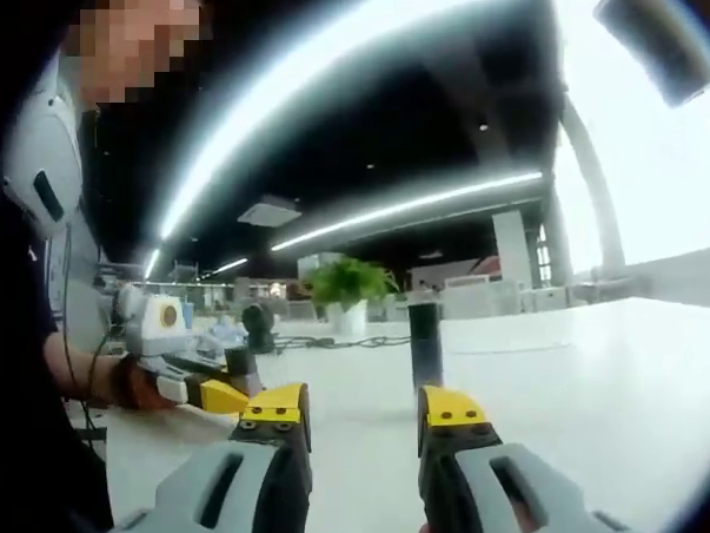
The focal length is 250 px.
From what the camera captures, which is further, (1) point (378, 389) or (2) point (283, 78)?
(2) point (283, 78)

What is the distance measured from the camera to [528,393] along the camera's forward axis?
0.712 feet

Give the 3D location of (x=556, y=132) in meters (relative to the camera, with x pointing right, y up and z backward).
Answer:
(2.532, 1.740, -2.054)

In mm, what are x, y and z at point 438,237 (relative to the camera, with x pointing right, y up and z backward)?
(1722, 600, -4934)

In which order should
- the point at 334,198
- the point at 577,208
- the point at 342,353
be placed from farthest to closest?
the point at 334,198 > the point at 577,208 > the point at 342,353

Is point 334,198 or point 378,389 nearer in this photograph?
point 378,389

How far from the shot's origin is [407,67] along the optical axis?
1.62 metres

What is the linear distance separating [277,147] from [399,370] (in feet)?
9.48

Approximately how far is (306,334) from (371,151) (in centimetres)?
254.7

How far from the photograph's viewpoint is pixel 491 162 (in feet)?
9.55

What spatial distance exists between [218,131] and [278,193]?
1.56 m

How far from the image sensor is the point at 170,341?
21.2 centimetres

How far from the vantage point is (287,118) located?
219.0 centimetres

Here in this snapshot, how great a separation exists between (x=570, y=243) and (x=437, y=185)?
232.9 cm

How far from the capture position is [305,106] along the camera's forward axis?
2062 mm

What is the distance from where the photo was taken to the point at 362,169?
3201mm

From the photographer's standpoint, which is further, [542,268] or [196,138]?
[542,268]

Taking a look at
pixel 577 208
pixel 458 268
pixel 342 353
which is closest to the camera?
pixel 342 353

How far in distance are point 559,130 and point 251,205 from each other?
15.074 ft

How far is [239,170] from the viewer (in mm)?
2883

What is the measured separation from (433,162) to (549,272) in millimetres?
3397

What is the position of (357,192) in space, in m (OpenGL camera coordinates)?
(0.028, 1.150, -3.786)

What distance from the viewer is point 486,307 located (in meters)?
1.25
